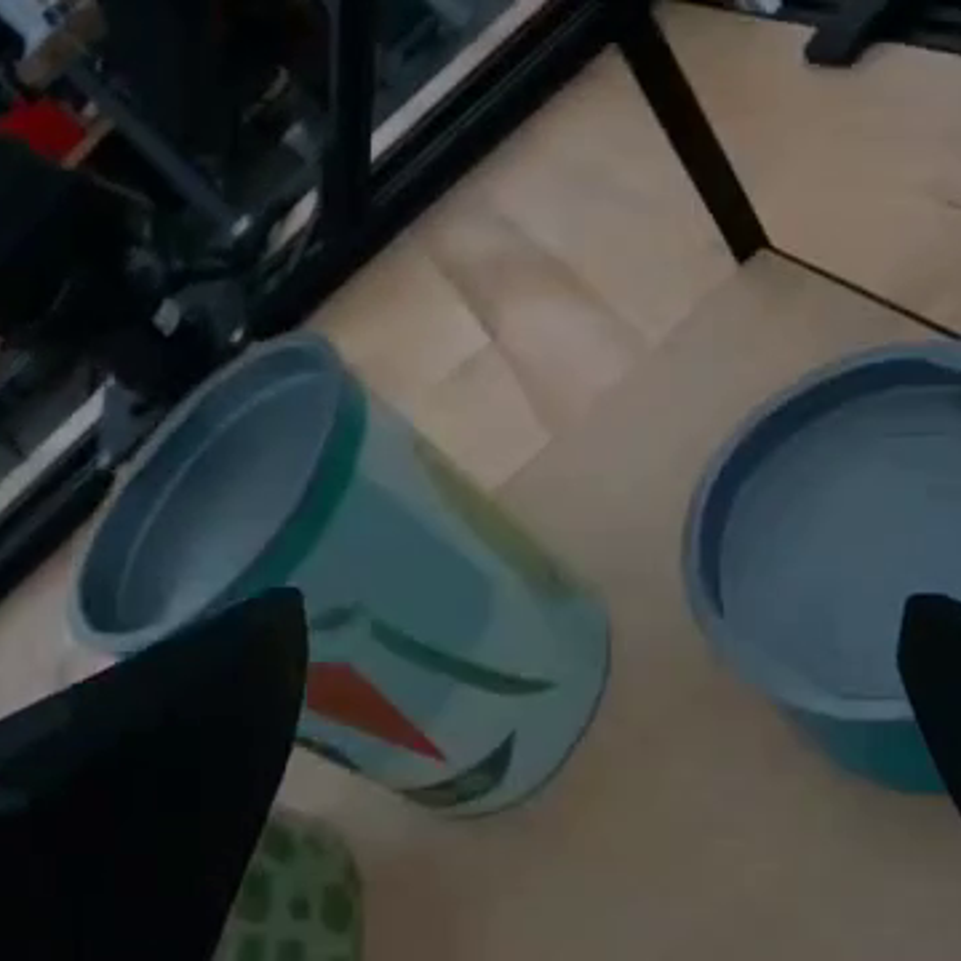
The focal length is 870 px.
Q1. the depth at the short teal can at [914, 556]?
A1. 13.7 cm, roughly.

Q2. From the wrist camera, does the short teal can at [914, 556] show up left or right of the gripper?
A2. Should be right.

